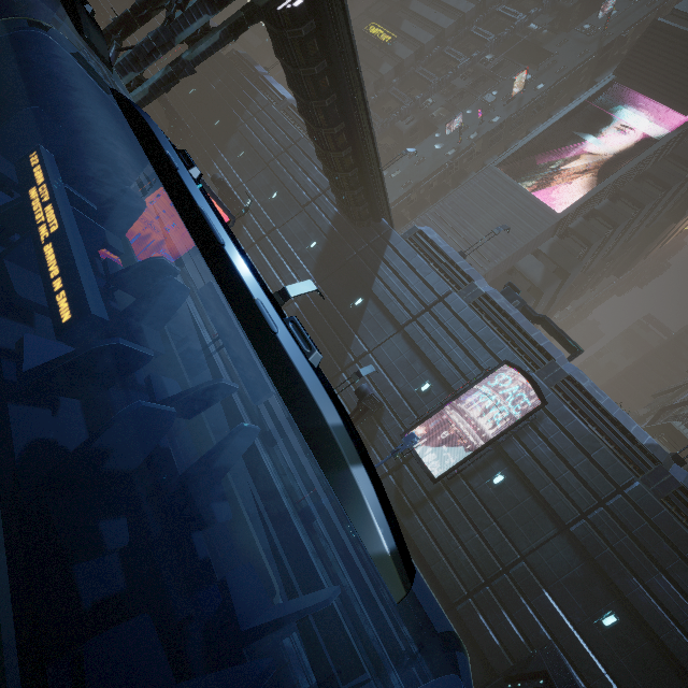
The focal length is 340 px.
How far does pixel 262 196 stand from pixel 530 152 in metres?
29.7

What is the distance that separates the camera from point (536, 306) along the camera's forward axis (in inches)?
1384

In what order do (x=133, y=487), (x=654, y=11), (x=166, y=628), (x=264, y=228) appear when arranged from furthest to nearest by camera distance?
(x=654, y=11) > (x=264, y=228) > (x=133, y=487) > (x=166, y=628)

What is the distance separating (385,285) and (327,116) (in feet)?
30.5

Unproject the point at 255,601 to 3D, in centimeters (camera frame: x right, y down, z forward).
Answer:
(-75, 216, 289)

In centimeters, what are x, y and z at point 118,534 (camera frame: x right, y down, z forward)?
(-145, 123, 222)

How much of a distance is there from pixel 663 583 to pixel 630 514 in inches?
97.3

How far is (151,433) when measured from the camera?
7.71 feet

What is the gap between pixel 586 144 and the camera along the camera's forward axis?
44875 mm

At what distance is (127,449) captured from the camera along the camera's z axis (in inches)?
89.7

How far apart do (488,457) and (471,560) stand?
4607 mm

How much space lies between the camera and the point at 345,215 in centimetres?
2273

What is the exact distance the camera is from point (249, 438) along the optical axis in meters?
3.45

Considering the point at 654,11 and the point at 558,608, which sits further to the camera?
the point at 654,11

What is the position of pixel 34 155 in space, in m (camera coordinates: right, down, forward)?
(-2.41, -1.47, 2.69)

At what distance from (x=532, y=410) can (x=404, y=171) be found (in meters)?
32.5

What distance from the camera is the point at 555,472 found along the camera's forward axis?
15.6 metres

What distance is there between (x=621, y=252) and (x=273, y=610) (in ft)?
198

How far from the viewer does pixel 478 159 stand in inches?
1710

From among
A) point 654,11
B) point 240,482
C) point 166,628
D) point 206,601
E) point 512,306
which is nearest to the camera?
point 166,628

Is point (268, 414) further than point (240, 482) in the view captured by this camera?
Yes

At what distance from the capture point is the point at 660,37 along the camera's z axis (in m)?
31.5

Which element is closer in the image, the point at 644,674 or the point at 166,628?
the point at 166,628
